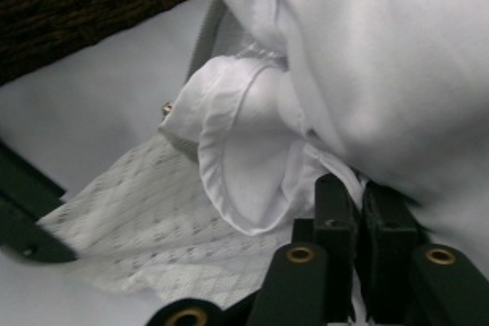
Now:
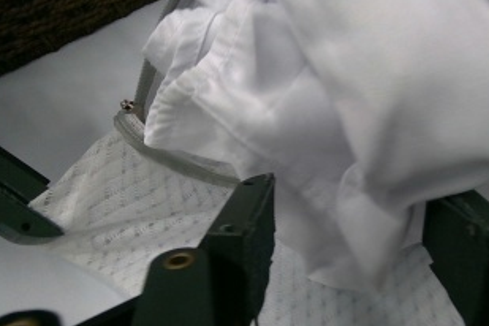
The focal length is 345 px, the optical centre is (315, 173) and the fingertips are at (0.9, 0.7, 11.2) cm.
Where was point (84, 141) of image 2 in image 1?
[114, 144]
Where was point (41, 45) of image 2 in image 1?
[80, 37]
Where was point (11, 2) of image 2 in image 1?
out of view
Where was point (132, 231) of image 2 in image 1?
[166, 256]
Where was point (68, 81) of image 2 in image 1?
[104, 76]
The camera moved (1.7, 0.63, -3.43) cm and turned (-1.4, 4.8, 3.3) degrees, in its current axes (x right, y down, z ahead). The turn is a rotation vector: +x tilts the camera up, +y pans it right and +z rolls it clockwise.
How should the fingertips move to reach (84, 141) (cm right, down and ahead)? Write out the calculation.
Same point in image 1: (114, 144)
Lens distortion: small
Corrected for the turn = (114, 144) rotated by (1.4, -4.8, -3.3) degrees = (71, 147)
Shift in x = 71 - 84 = -13 px
Pixels from centre = 71 - 315 = -244 px
Depth = (focal length · move right - pixels from centre · move ahead) / shift = (345 · 1.7 - (-244) · (-3.43)) / (-13) = (586.5 - 836.92) / (-13) = -250.42 / (-13) = 19.3 cm
Right of the camera ≈ -13.1 cm
Down from the camera ≈ -1.8 cm
Offset = (right, down, depth) - fingertips = (-13.1, -1.8, 19.3) - (0.9, 0.7, 11.2) = (-14.0, -2.5, 8.1) cm
Is that point where the fingertips would close? no
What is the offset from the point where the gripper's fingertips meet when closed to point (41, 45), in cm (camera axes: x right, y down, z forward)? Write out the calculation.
Same point in image 1: (80, 37)
Lens distortion: small
Corrected for the turn = (80, 37) rotated by (1.4, -4.8, -3.3) degrees = (24, 34)
Shift in x = 24 - 41 = -17 px
Pixels from centre = 24 - 315 = -291 px
Depth = (focal length · move right - pixels from centre · move ahead) / shift = (345 · 1.7 - (-291) · (-3.43)) / (-17) = (586.5 - 998.13) / (-17) = -411.63 / (-17) = 24.2 cm
Right of the camera ≈ -19.4 cm
Down from the camera ≈ -9.1 cm
Offset = (right, down, depth) - fingertips = (-19.4, -9.1, 24.2) - (0.9, 0.7, 11.2) = (-20.3, -9.8, 13.0) cm
Is that point where the fingertips would close? no
